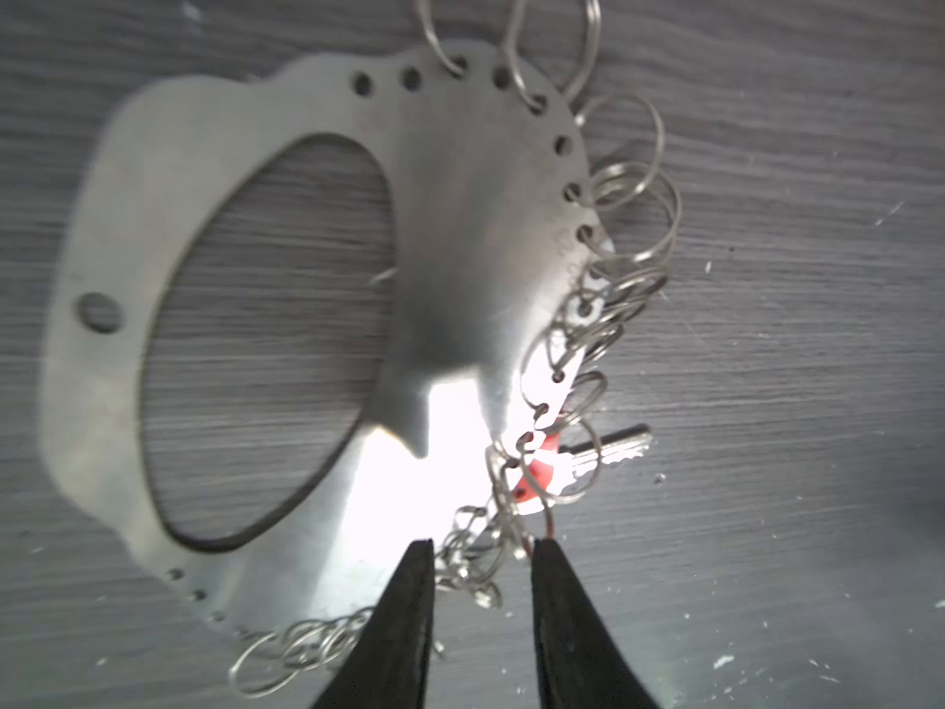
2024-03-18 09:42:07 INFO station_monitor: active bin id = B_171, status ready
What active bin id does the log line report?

B_171

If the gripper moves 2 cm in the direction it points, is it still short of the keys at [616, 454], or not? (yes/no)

yes

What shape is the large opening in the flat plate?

The large opening is roughly a half-oval, like a rounded D.

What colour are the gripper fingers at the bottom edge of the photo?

The gripper fingers are black.

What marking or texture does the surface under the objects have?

It has a streaky, wood-grain-like pattern with some small light scuffs.

